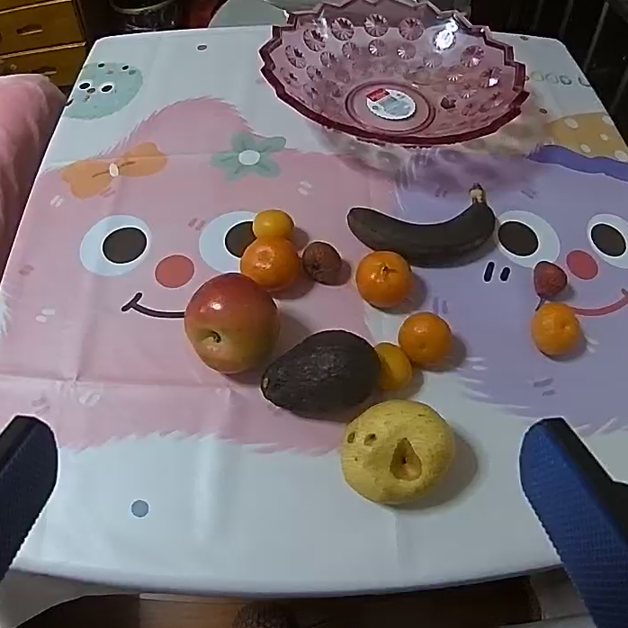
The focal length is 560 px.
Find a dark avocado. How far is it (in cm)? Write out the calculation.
Position in the image: (327, 372)
Edge pixels: (262, 394), (376, 356)
Size in pixels = sqrt((376 - 262)^2 + (394 - 356)^2) = 120 px
Actual size: about 8.1 cm
Depth = focal length * actual size / size in pixels = 560 * 8.1 / 120 = 37.8 cm
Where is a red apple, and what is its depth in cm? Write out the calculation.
Position in the image: (232, 320)
Edge pixels: (210, 279), (253, 365)
Size in pixels = sqrt((253 - 210)^2 + (365 - 279)^2) = 96 px
Actual size: about 6.7 cm
Depth = focal length * actual size / size in pixels = 560 * 6.7 / 96 = 39.1 cm
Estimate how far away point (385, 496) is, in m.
0.320
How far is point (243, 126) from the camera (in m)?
0.574
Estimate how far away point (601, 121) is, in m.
0.579
